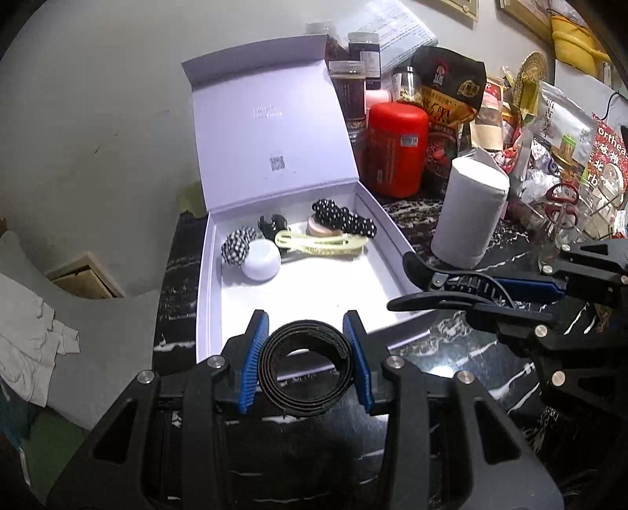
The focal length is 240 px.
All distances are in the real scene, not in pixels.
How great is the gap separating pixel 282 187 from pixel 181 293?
0.203 metres

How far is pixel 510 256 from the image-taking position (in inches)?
10.85

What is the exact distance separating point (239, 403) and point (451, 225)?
28.3cm

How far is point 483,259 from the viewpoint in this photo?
0.920 feet

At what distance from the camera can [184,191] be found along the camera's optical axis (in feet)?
1.723

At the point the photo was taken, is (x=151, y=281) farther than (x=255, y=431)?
Yes

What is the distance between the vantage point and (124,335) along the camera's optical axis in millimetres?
538

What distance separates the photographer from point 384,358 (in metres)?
0.080

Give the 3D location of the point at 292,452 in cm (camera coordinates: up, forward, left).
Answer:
(-17.6, 15.8, 1.2)

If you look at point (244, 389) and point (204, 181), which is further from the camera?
point (204, 181)

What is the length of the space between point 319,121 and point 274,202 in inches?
5.49

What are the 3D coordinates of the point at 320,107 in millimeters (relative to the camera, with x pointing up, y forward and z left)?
(217, 316, -22)

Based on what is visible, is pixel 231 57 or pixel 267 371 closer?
pixel 267 371

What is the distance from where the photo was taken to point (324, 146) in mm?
323

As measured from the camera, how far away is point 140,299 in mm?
634

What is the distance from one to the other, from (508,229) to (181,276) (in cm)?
54.5

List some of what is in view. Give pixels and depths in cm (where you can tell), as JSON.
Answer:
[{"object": "black marble-patterned counter", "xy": [451, 345], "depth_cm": 20.9}, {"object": "open white box", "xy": [302, 290], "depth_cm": 27.9}, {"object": "coiled black band", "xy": [305, 375]}]

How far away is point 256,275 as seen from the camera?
0.279m
